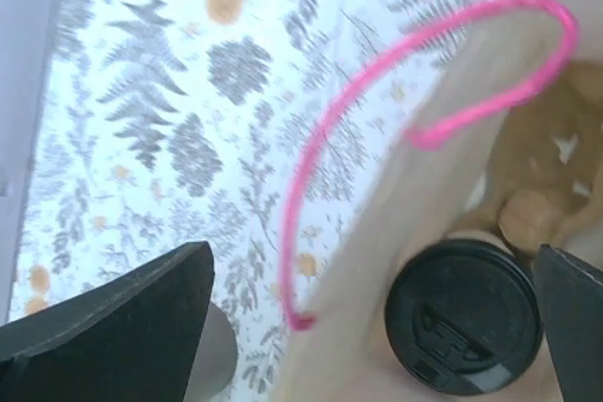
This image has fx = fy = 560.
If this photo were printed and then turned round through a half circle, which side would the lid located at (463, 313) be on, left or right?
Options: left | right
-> left
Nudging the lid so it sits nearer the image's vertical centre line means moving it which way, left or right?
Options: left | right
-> left
